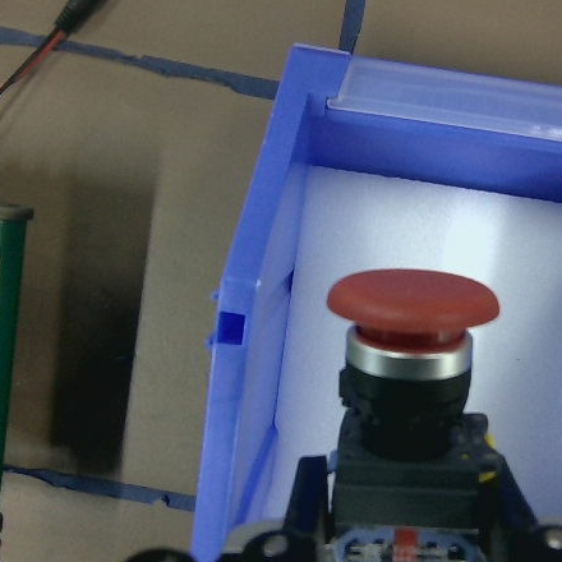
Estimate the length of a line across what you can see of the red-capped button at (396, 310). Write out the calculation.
Actual size ~ 4.0 cm
Edge pixels: (332, 310), (498, 310)
Apparent size = 498 - 332 = 166 px
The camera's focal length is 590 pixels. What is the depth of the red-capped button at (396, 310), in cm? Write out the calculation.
Distance from the camera = focal length * actual size / apparent size = 590 * 4.0 / 166 = 14.2 cm
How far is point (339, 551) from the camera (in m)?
0.11
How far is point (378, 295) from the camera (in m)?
0.14
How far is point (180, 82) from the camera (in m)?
0.32
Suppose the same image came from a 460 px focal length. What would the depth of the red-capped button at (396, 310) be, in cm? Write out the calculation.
Distance from the camera = focal length * actual size / apparent size = 460 * 4.0 / 166 = 11.1 cm
